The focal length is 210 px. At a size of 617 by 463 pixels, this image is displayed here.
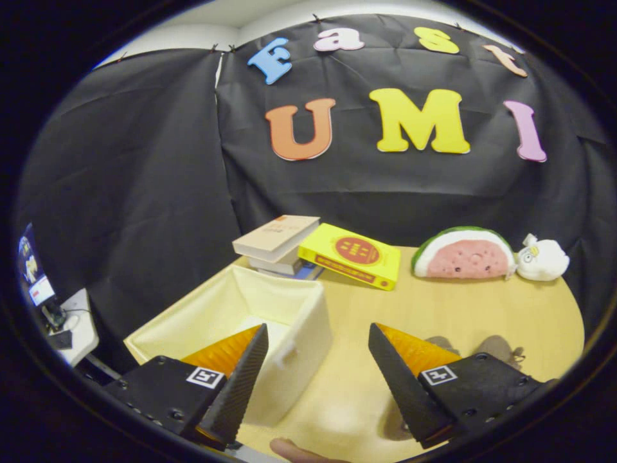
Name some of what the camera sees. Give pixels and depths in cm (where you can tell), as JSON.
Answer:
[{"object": "small side table", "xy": [75, 325]}, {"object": "white plush", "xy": [544, 260]}, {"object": "box", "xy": [241, 321], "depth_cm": 37.6}, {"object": "yellow book", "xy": [349, 255], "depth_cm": 51.3}, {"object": "watermelon plush", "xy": [462, 254], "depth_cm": 40.3}, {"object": "wooden table", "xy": [485, 321], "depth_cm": 26.9}]

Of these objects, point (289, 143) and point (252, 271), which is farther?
point (289, 143)

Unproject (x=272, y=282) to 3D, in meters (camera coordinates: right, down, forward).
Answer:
(-0.058, 0.091, 0.313)

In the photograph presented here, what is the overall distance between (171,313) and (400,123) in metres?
0.888

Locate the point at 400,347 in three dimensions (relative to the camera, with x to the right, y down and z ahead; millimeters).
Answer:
(54, 81, 97)

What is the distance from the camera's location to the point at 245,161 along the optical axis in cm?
91.5

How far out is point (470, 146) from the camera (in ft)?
1.694

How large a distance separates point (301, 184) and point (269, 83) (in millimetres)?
633

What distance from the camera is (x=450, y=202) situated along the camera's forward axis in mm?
633

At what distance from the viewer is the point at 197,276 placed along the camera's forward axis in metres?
0.929

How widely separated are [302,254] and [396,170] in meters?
0.498

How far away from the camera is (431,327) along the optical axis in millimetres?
315

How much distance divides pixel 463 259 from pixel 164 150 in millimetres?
1209

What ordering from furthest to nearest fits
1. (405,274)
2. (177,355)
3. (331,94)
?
(331,94)
(405,274)
(177,355)

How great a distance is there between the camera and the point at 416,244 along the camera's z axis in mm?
755

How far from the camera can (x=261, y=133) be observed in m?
0.856

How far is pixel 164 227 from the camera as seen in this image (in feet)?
2.551

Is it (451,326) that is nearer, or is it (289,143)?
(451,326)
